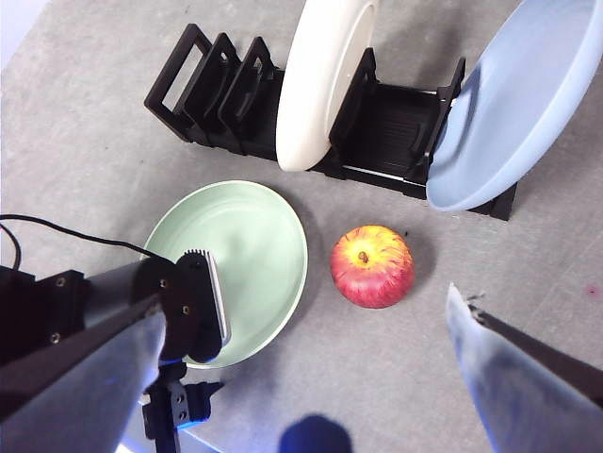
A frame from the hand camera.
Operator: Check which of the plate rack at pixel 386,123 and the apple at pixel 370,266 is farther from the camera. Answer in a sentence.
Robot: Between the plate rack at pixel 386,123 and the apple at pixel 370,266, the one lying at greater depth is the plate rack.
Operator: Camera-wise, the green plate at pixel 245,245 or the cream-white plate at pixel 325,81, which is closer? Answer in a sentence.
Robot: Of the green plate at pixel 245,245 and the cream-white plate at pixel 325,81, the shallower in depth is the cream-white plate.
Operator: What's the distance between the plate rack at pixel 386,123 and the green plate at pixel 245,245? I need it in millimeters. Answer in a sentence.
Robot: Going straight from the plate rack at pixel 386,123 to the green plate at pixel 245,245 covers 206 millimeters.
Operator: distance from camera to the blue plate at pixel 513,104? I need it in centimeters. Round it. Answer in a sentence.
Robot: From the viewpoint of this photo, the blue plate at pixel 513,104 is 35 centimeters away.
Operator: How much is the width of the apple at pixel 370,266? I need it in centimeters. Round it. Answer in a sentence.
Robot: The width across the apple at pixel 370,266 works out to 7 centimeters.
